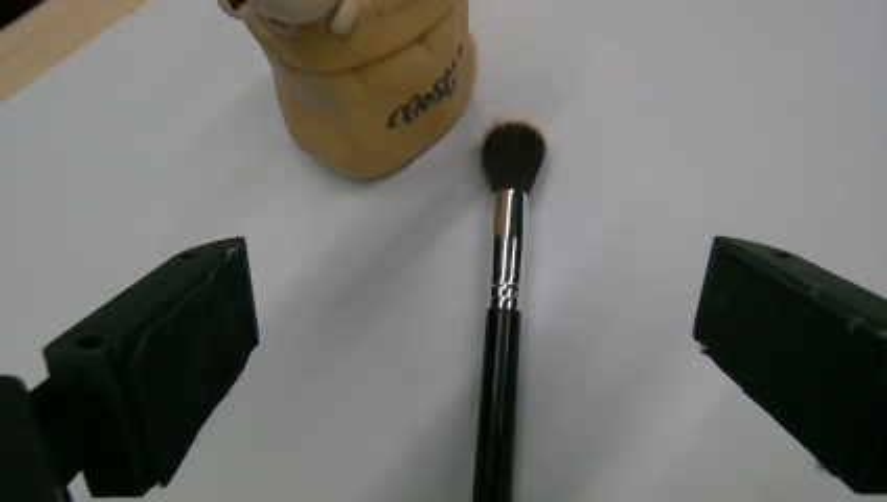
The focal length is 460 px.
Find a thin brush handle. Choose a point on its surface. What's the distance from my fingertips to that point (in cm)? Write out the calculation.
Where the fingertips would meet: pixel (484, 259), depth ≈ 11.2 cm
Thin brush handle: pixel (494, 454), depth ≈ 13.7 cm
Forward = object depth - fingertip depth = 13.7 - 11.2 = 2.5 cm
Right of the fingertips ≈ 0.6 cm
Down from the fingertips ≈ 6.0 cm
Distance = √(forward² + right² + down²) = √(2.5² + 0.6² + 6.0²) = 6.5 cm
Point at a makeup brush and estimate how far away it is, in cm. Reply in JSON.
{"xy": [513, 143], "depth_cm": 17.2}
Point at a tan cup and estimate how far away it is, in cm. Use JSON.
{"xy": [373, 67], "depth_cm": 14.2}
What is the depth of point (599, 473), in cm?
13.6
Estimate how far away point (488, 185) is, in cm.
18.4
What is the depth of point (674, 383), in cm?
14.4
